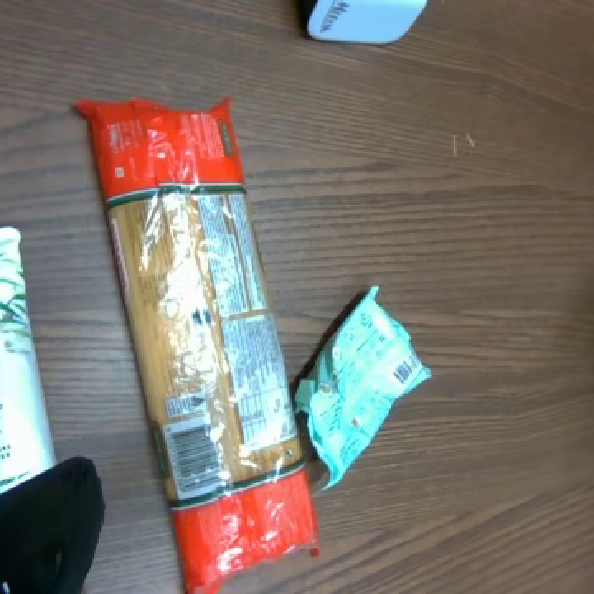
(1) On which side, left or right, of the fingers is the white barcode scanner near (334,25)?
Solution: Left
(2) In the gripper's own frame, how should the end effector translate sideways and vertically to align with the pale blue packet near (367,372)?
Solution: 0.5 cm to the left / 13.7 cm down
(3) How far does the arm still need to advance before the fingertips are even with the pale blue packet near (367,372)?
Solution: ~24.2 cm
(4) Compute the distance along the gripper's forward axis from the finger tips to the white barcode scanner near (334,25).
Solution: ~37.5 cm
